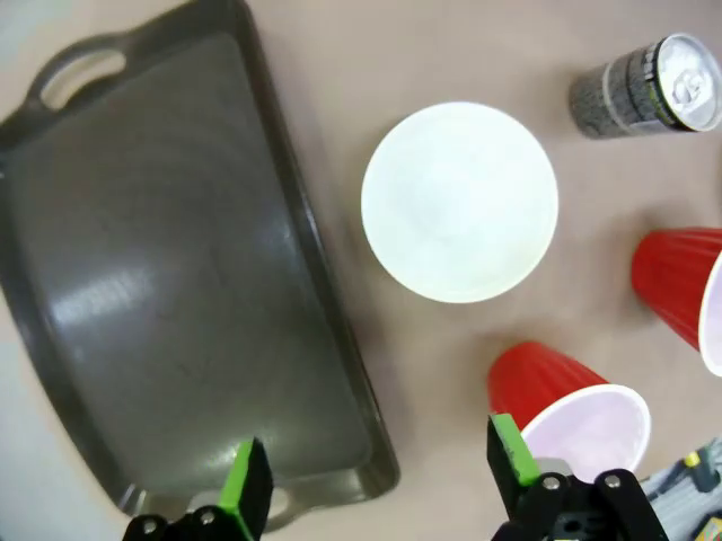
Of the white bowl at [459, 203] and the surface at [109, 463], the one nearer the lens is the white bowl at [459, 203].
Of the two, the surface at [626, 82] and the surface at [333, 71], the one nearest the camera is the surface at [626, 82].
The range from the camera to the surface at [519, 188] is 23 cm.
The surface at [339, 229] and the surface at [528, 189] differ in depth, and the closer of them is the surface at [528, 189].
In camera coordinates, the surface at [624, 255] has a depth of 27 cm.
The vector from the surface at [333, 71] to the surface at [528, 189] has a length of 14 cm.
